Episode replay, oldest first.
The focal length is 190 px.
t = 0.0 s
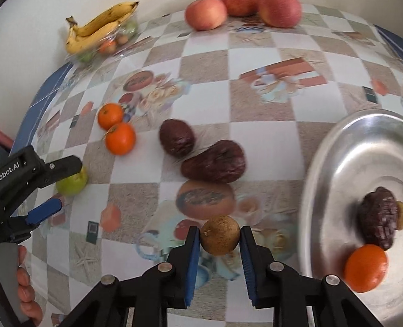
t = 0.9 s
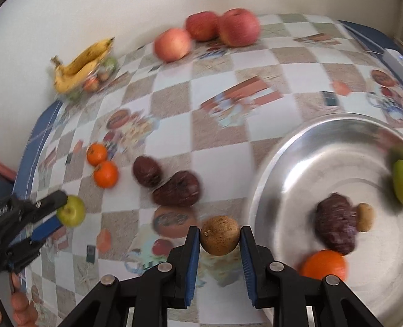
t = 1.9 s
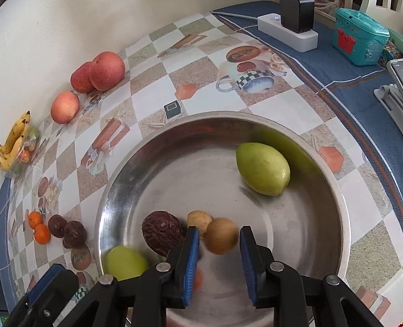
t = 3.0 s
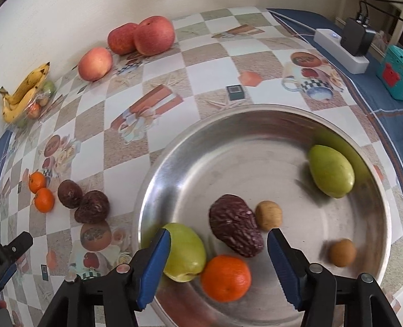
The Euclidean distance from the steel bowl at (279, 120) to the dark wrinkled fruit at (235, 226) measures 11.1cm.
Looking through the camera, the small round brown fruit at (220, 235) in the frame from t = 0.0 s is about 10.4cm away.
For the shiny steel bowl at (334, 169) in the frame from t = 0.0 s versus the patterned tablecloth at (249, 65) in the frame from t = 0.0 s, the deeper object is the patterned tablecloth.
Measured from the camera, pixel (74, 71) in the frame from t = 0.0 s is 38.4cm away.
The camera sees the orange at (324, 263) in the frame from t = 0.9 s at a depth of 10.2cm.
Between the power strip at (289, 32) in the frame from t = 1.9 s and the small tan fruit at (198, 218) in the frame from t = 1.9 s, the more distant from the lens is the power strip.
